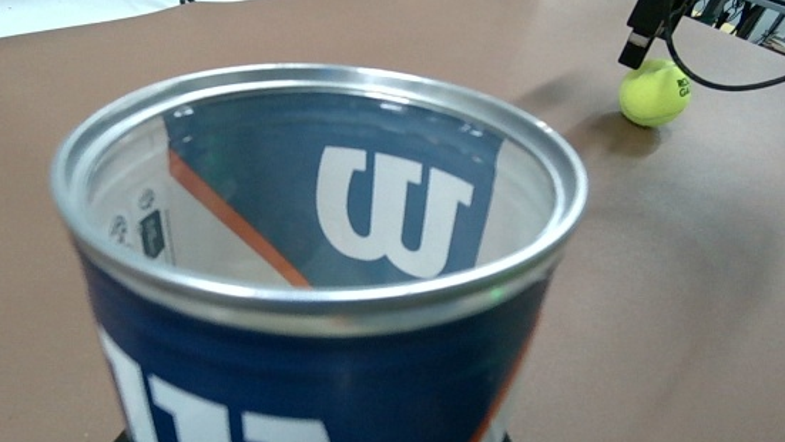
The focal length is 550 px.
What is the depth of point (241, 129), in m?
0.127
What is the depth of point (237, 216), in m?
0.133
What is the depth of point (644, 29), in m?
0.510
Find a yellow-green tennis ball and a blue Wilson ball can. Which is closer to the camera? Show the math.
Yellow-green tennis ball: pixel (656, 90), depth: about 54.6 cm
Blue Wilson ball can: pixel (319, 247), depth: about 14.4 cm
Depths: 14.4 < 54.6
Answer: blue Wilson ball can
